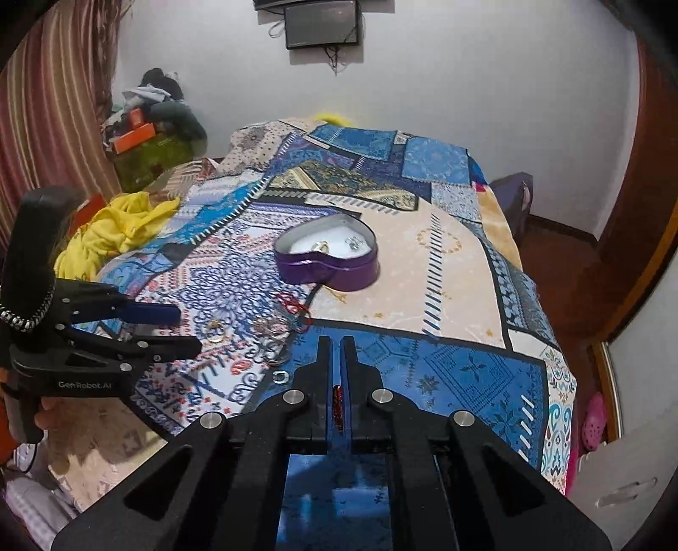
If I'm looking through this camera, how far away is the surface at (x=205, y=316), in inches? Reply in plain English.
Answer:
From where the picture was taken, the surface at (x=205, y=316) is about 8.7 inches away.
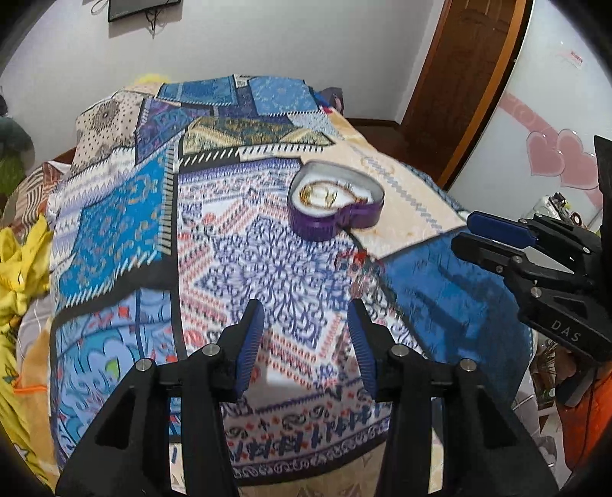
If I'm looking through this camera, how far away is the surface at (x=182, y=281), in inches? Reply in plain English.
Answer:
From where the picture was taken, the surface at (x=182, y=281) is about 6.6 inches away.
